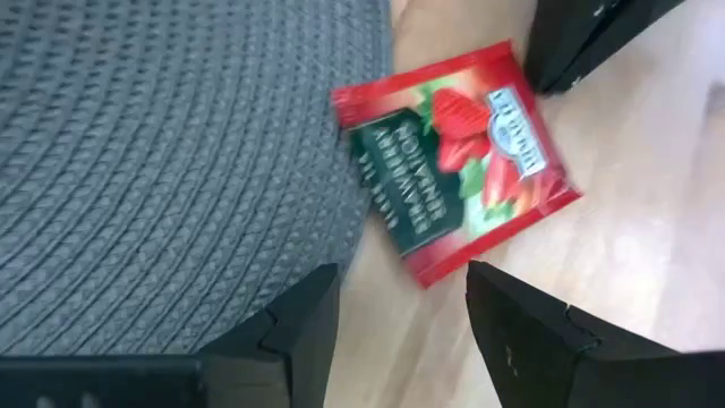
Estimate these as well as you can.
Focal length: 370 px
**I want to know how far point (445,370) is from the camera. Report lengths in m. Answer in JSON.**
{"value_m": 0.114}

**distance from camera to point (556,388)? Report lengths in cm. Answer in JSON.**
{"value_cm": 6.4}

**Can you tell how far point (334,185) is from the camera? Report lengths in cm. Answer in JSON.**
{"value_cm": 11.0}

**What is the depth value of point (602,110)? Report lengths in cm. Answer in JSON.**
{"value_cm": 14.3}

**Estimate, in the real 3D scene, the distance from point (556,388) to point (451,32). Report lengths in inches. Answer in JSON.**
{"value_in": 4.4}

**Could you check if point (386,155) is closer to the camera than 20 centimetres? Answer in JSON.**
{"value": true}

